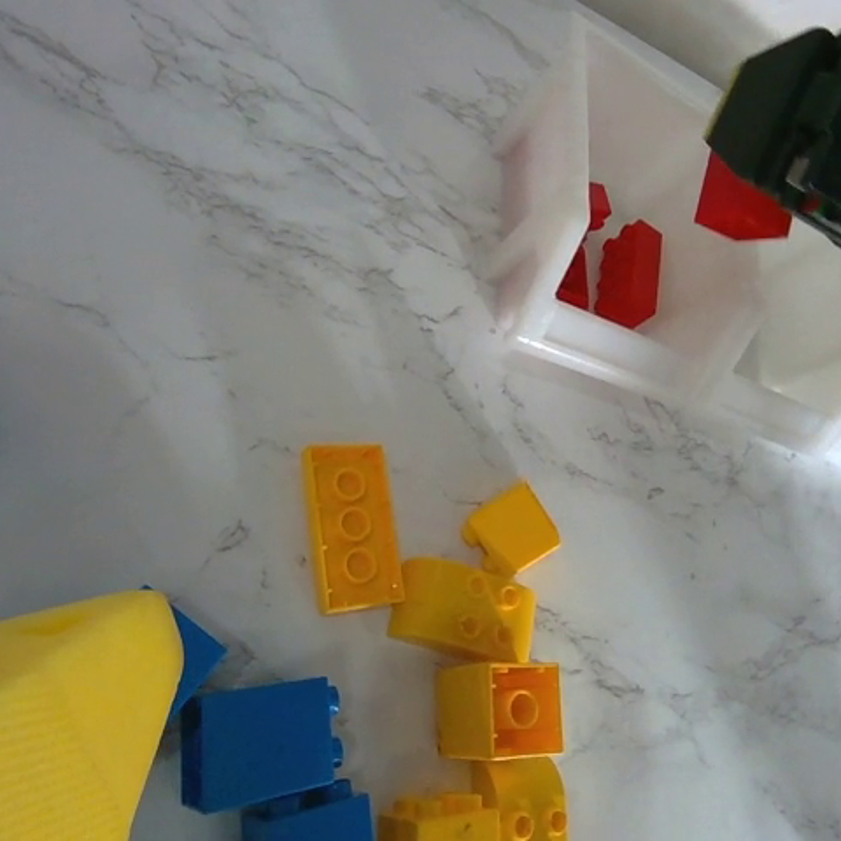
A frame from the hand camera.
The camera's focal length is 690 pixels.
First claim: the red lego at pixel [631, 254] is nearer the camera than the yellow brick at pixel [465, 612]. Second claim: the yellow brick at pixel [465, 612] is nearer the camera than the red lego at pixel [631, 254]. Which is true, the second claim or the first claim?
the second claim

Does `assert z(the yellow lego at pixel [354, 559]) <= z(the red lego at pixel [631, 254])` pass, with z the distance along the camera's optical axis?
yes

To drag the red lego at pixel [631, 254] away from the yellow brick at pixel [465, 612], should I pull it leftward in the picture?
no

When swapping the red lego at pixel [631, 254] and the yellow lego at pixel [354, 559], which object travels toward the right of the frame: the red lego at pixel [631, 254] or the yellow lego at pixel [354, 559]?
the yellow lego

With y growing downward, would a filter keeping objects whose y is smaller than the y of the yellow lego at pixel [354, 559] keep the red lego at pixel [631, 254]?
yes

